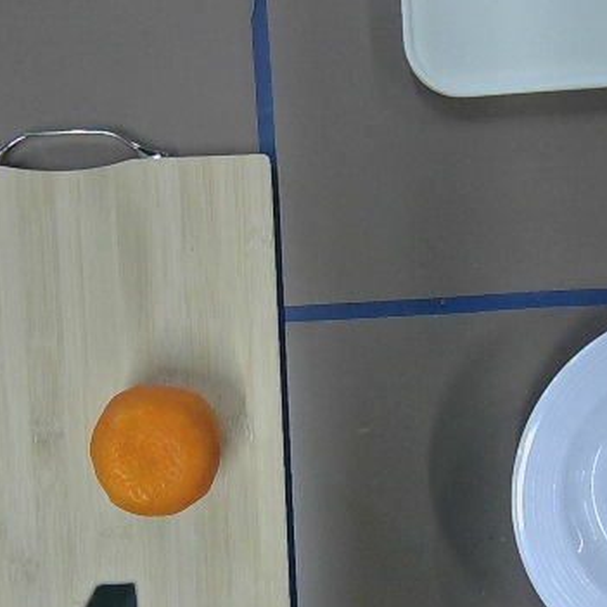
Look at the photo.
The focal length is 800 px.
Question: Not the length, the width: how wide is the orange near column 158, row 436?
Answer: 0.068 m

